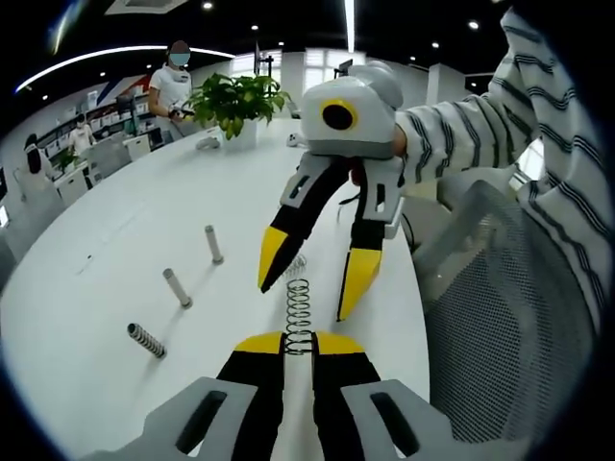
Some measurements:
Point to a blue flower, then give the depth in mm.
Blue flower not found.

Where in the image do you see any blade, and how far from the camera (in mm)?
Not in view.

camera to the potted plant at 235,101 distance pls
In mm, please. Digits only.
554

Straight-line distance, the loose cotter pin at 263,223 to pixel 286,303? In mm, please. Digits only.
No loose cotter pin in this image.

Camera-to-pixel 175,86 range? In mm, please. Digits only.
899

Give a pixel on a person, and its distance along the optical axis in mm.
172,90, 898 millimeters

